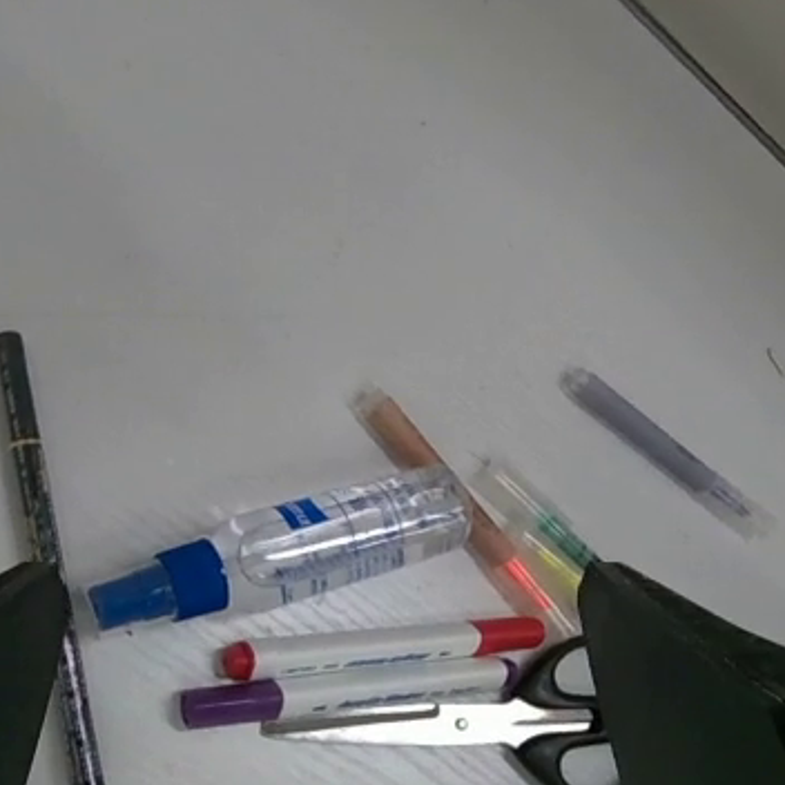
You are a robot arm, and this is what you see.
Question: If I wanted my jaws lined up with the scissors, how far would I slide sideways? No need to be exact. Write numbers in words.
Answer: Eight centimetres right.

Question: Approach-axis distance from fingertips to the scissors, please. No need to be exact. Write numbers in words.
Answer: Five centimetres.

